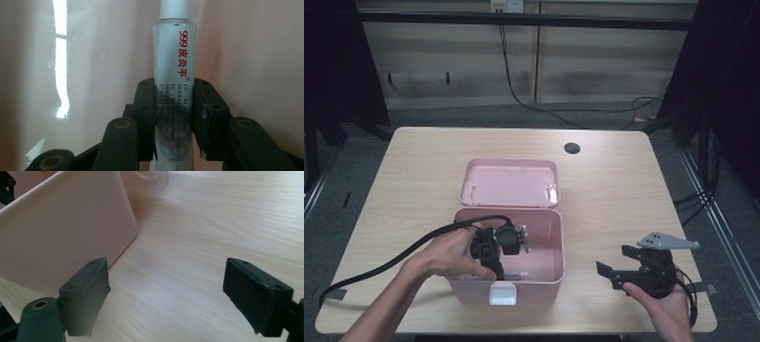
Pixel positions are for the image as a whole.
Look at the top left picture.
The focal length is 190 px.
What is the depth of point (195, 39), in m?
0.091
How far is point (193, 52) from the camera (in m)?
0.092
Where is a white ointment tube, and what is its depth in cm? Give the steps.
Position in the image: (172, 77)
Opposite edges: (154, 84), (194, 85)
Size in pixels = sqrt((194 - 154)^2 + (85 - 84)^2) = 40 px
Physical size: about 1.9 cm
Depth = focal length * physical size / size in pixels = 190 * 1.9 / 40 = 9.0 cm
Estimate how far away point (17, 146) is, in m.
0.141
